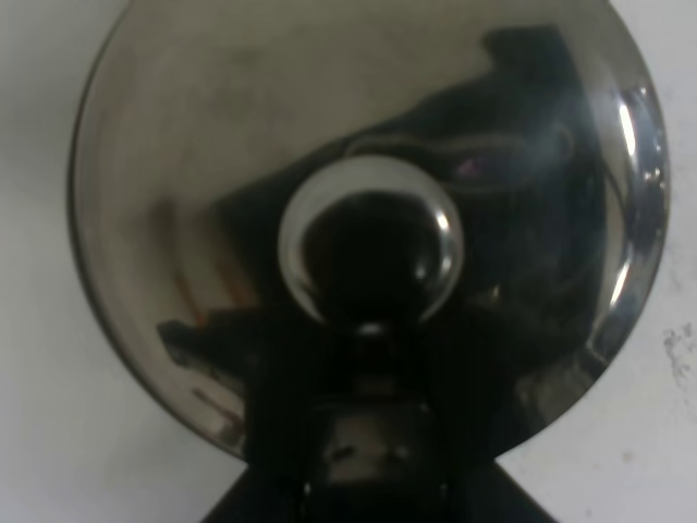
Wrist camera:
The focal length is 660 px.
* **pixel <680, 83> z distance from camera:** 176 millimetres
* **depth to pixel <190, 433>:** 189 millimetres
* **pixel <113, 477> distance from lens:** 191 millimetres
* **sensor-to-pixel <89, 380> distance:** 187 millimetres
* **pixel <640, 397> depth:** 189 millimetres
* **pixel <94, 436> camera depth:** 189 millimetres
